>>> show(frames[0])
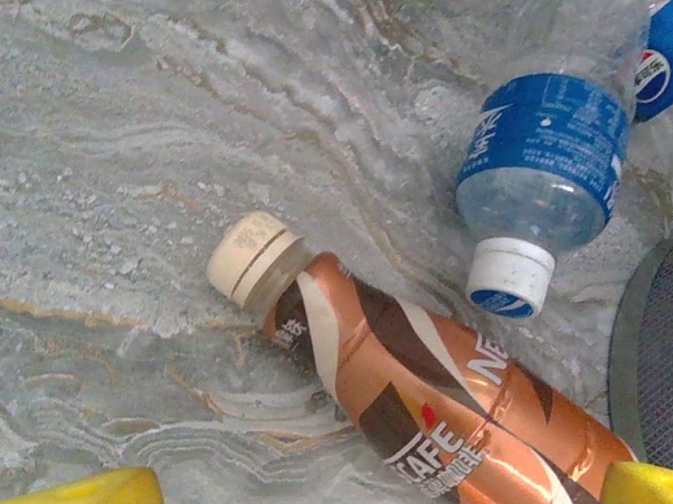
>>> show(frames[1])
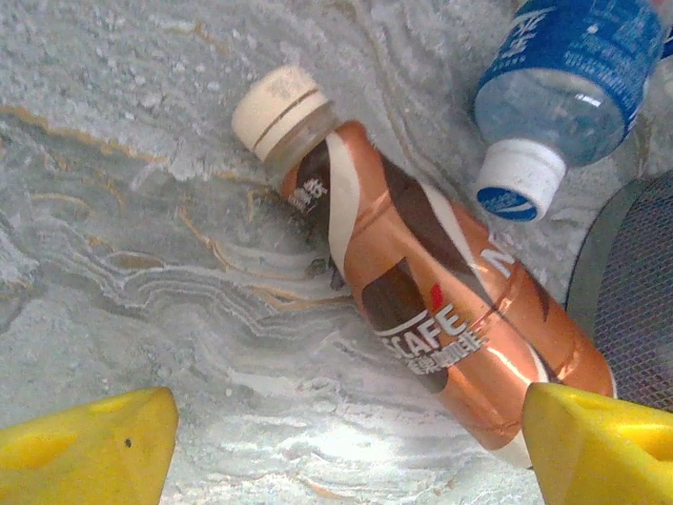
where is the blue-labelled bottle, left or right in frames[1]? right
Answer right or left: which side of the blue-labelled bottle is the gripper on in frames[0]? left
